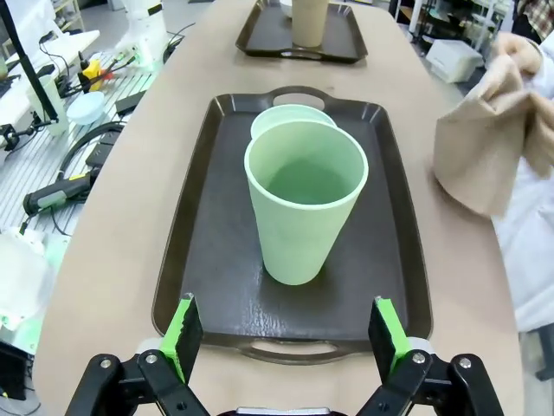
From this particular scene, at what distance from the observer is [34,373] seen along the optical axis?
256 mm

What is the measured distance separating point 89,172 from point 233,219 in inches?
15.44

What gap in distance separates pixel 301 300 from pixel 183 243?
148 millimetres

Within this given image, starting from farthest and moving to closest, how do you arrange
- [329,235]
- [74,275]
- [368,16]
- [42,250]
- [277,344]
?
[368,16] > [42,250] > [74,275] > [277,344] > [329,235]

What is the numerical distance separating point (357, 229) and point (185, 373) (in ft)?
1.00

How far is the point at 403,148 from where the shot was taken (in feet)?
1.51

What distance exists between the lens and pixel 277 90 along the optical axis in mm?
486

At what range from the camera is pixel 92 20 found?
3.12 metres

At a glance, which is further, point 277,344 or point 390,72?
point 390,72

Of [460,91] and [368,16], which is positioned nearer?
[368,16]

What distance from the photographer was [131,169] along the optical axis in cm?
43.0

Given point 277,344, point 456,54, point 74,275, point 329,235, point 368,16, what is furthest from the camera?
point 456,54

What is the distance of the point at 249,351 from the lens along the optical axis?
0.27m

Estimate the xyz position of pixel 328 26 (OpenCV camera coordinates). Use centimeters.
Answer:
(12.6, -50.0, 72.0)

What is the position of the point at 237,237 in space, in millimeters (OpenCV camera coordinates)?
(-51, 25, 365)

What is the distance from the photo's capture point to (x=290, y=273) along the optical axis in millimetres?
302

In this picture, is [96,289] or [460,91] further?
[460,91]

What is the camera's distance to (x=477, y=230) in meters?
0.38

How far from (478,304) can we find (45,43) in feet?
5.26

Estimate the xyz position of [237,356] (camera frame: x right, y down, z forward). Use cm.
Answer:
(-4.3, 14.1, 29.1)

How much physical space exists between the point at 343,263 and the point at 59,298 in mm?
352

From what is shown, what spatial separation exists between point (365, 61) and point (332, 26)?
199mm

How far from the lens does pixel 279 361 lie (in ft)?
0.85
